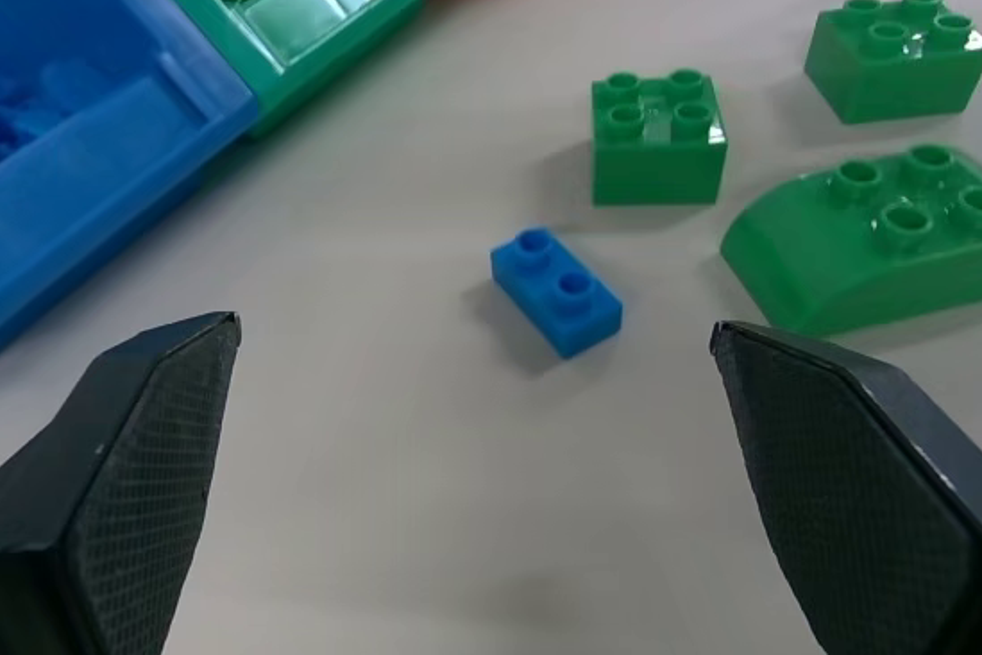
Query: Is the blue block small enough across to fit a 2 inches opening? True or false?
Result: true
